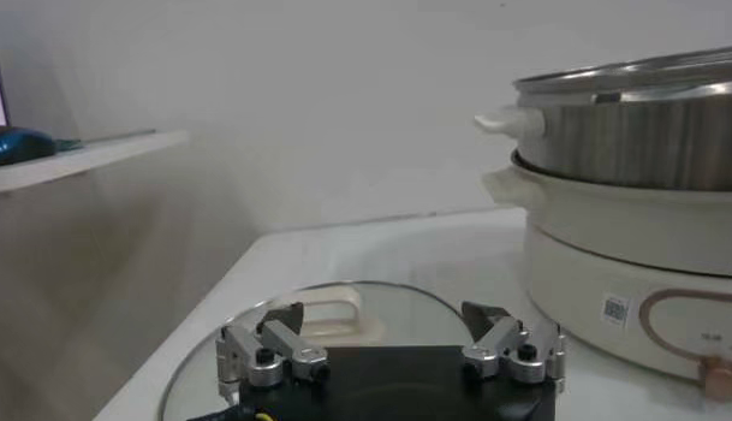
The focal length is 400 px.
Q1. Can you tell how far pixel (625, 191) is from the camera? (Unit: cm)
A1. 26.0 cm

Q2. Pixel (483, 31) is how far from the camera? (Unit: cm)
A2. 61.3 cm

Q3. What's the 3D distance pixel (463, 245) to pixel (573, 245)? (Unit: cm)
A3. 25.8 cm

Q4. Estimate the camera's range to pixel (221, 70). (Unit: cm)
A4. 66.3 cm

Q5. How much farther from the camera is pixel (463, 245) than pixel (720, 149)? (Unit: cm)
A5. 34.8 cm

Q6. camera to pixel (61, 393) distance pls
(Unit: cm)
A6. 91.7 cm

Q7. Compute the depth of pixel (573, 245) in camera coordinates. (Unit: cm)
A7. 31.5 cm

